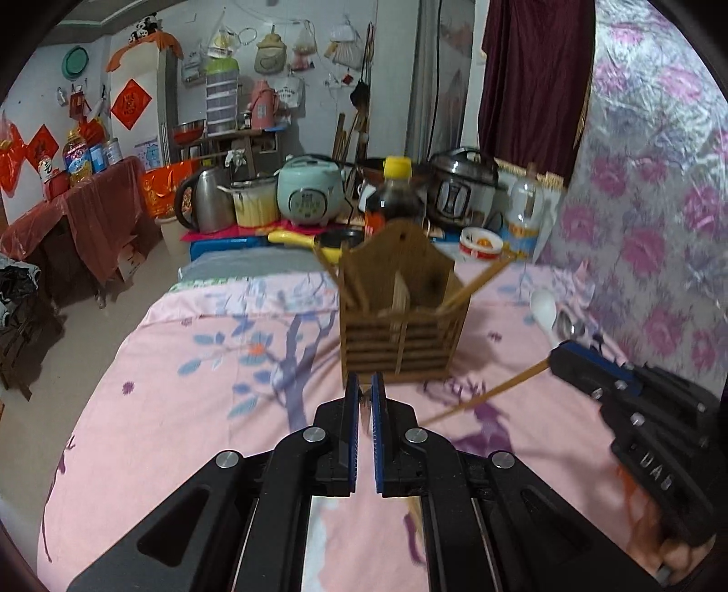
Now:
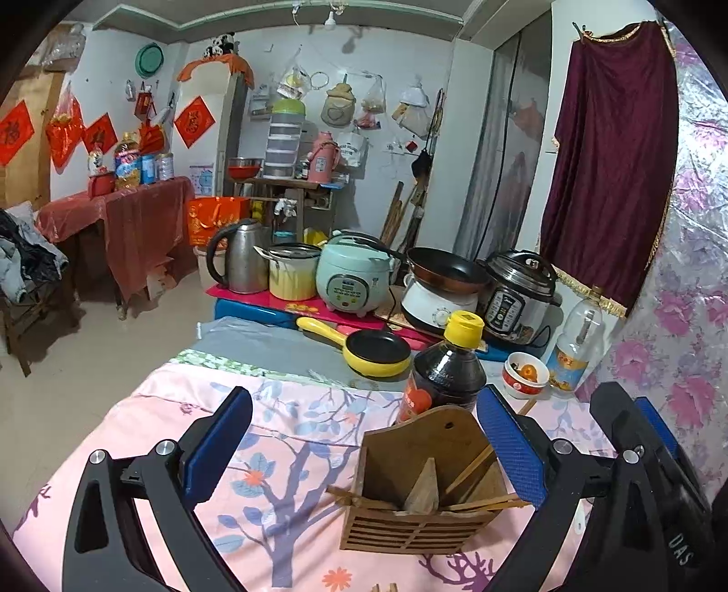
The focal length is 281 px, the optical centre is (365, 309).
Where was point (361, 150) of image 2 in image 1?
[299, 90]
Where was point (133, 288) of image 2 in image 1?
[107, 273]
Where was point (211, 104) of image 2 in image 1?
[145, 82]
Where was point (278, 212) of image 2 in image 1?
[228, 164]
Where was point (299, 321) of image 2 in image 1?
[270, 236]
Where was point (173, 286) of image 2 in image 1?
[143, 261]
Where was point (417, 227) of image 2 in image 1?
[364, 151]
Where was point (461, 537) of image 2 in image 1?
[443, 348]
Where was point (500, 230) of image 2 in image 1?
[444, 142]
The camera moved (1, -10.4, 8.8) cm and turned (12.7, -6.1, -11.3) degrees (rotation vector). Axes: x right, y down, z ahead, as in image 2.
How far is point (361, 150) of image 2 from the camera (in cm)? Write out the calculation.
Match in image 1: (299, 90)
Lens distortion: too large to triangulate
Depth by eye ≈ 188.9 cm
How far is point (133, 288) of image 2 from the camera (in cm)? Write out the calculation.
Match in image 1: (107, 273)
Lens distortion: too large to triangulate
Depth by eye ≈ 119.8 cm
